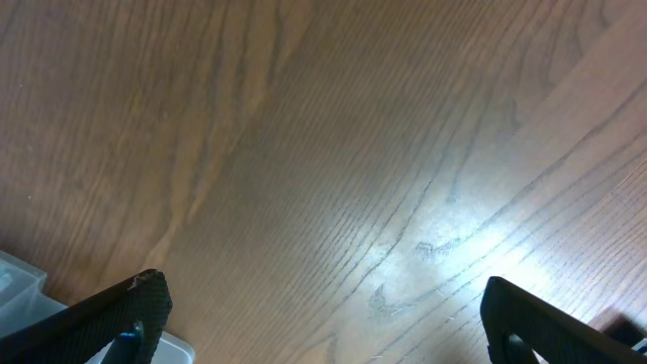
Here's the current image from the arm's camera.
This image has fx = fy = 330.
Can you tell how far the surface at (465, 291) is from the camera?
30.4 centimeters
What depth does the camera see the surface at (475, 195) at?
27.5 centimeters
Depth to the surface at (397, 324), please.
31.9 centimeters
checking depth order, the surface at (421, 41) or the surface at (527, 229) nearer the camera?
the surface at (421, 41)
